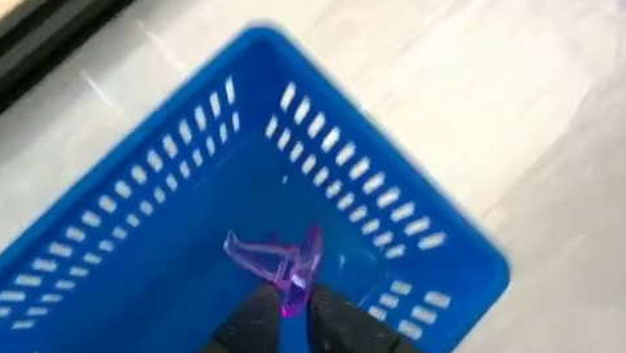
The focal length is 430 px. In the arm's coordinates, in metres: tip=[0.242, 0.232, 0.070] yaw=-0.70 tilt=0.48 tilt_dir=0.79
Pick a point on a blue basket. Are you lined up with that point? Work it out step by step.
Blue basket: pixel (93, 249)
Going straight down, the gripper lands at: (272, 294)
Error right in the picture ≈ -0.067 m
Error up in the picture ≈ 0.016 m
Picture right, in the arm's axes = (cos(yaw), sin(yaw)) = (cos(-0.70), sin(-0.70)) = (0.765, -0.644)
Picture up, in the arm's axes = (-sin(yaw), cos(yaw)) = (0.644, 0.765)
Move = error right × picture right + error up × picture up = -0.067 × (0.765, -0.644) + 0.016 × (0.644, 0.765) = (-0.041, 0.055) m
Target = tip + move = (0.242, 0.232) + (-0.041, 0.055) = (0.201, 0.287) m
Distance to move = √((-0.041)² + 0.055²) = 0.069 m
Lined up (within 0.02 m)? 0.069 ≥ 0.02, so no
